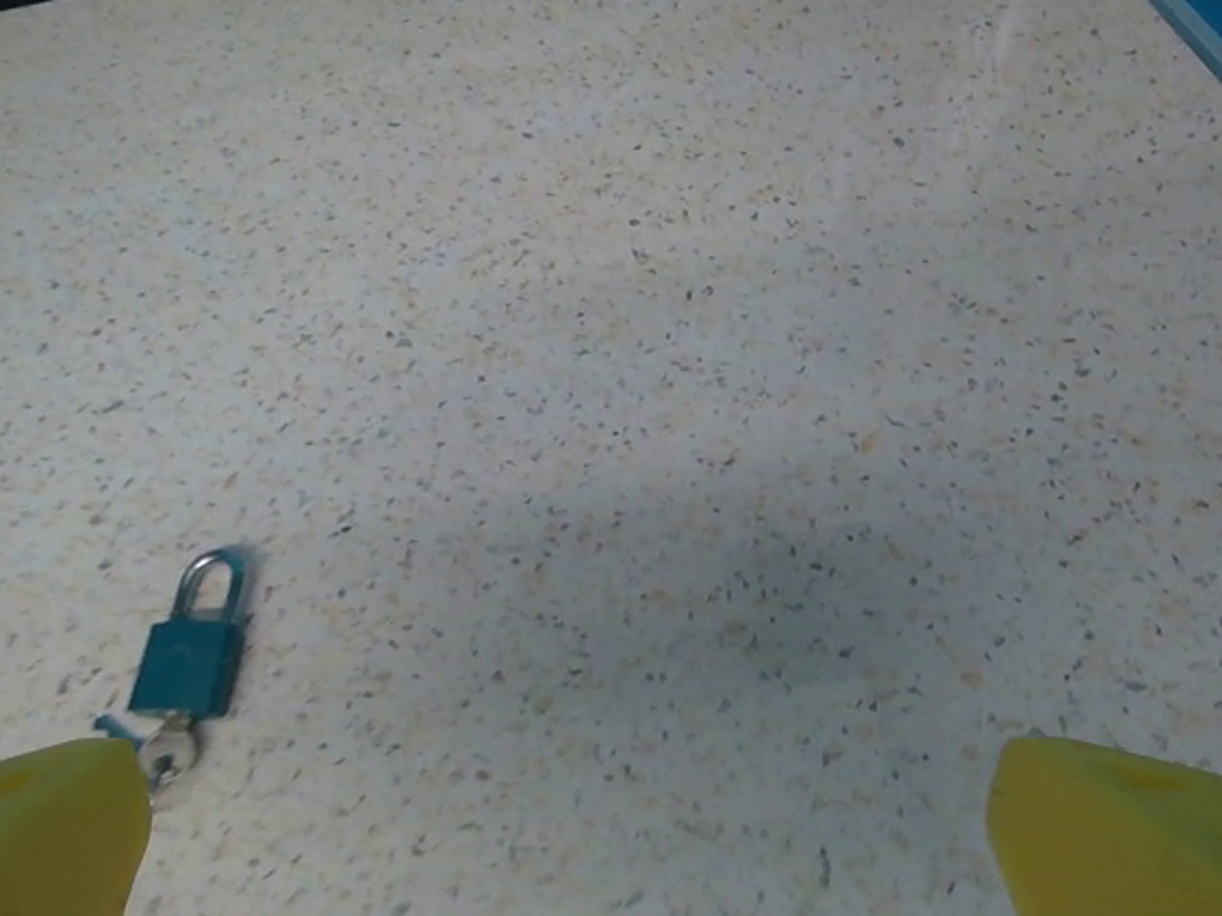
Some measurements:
Input: To centre the padlock in the photo, should the camera be panned right or left?
Output: Left.
Input: Is a small leftward camera yaw a good way to centre the padlock?
Output: Yes.
